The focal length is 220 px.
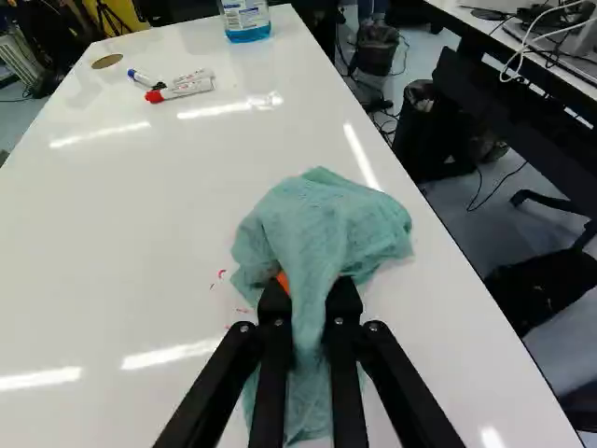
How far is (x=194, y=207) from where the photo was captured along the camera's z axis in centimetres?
26.6

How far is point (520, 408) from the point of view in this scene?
5.96 inches

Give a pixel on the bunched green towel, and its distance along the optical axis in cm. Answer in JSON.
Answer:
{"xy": [322, 218], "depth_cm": 16.3}

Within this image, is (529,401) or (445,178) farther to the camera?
(445,178)

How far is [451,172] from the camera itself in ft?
4.252

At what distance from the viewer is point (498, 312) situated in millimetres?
187

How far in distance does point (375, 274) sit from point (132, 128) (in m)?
0.442

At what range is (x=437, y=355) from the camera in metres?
0.173

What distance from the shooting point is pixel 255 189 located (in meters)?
0.276

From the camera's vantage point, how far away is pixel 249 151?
0.316m

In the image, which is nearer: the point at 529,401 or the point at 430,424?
the point at 430,424

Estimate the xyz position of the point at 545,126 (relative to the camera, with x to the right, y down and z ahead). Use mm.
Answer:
(512, -229, 461)

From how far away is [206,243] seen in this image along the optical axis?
0.239 m

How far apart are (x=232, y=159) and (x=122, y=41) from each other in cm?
68.3

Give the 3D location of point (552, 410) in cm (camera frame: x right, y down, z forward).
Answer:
(17.6, 12.7, 14.9)

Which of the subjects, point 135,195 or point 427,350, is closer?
point 427,350

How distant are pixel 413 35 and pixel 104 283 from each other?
3.438m

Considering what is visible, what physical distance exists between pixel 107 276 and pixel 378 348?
0.869 feet
